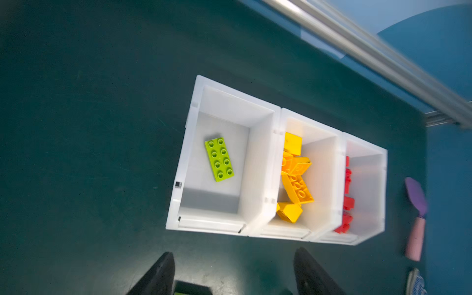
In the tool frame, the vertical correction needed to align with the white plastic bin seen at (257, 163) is 1 in down.
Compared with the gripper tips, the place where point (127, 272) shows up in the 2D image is lower.
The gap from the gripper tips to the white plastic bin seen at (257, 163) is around 6 in.
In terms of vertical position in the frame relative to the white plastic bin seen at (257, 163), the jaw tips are further down.
